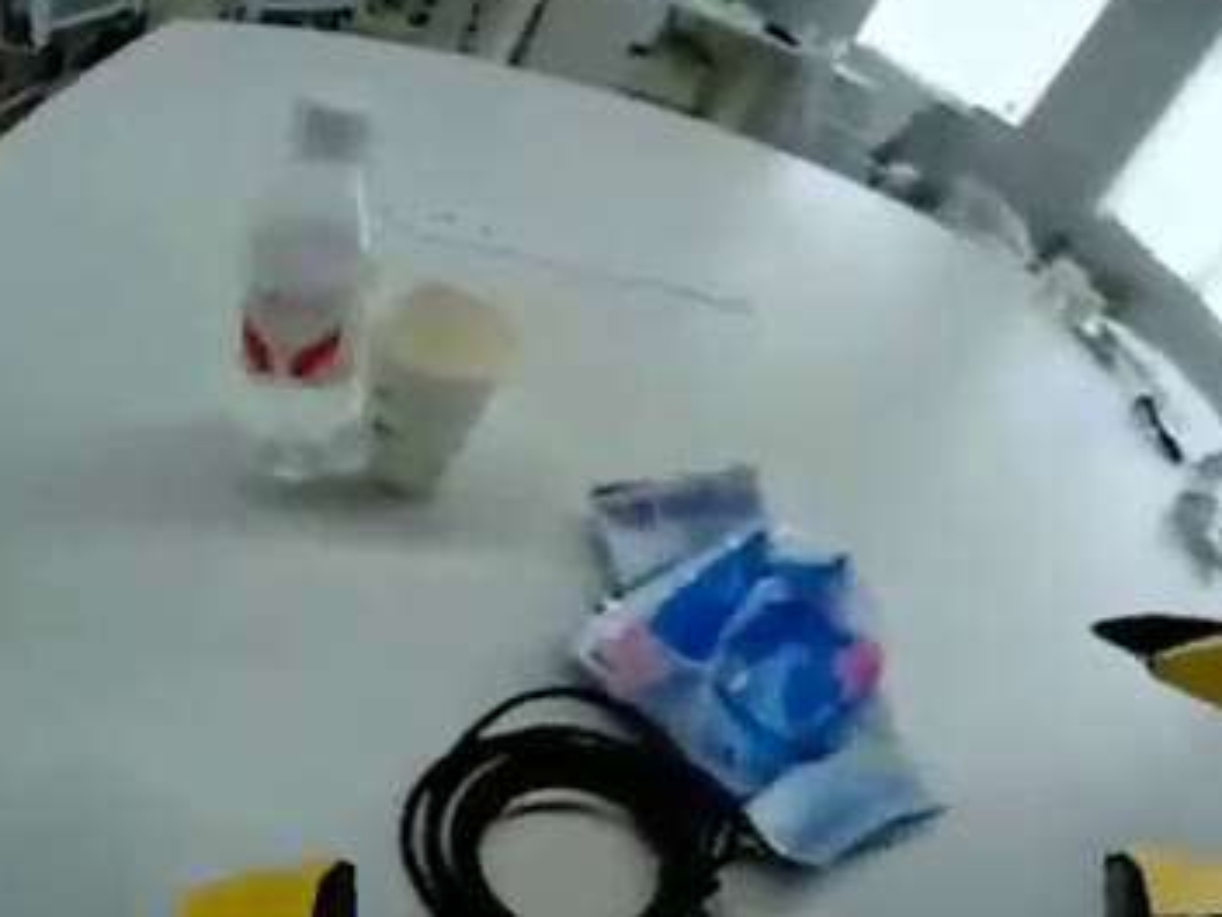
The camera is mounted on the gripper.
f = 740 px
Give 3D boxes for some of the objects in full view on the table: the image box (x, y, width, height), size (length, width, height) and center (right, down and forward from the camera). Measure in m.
blue plastic snack bag: [576, 524, 365, 341]; [0.167, 0.132, 0.053]; [0.080, 0.105, 0.308] m

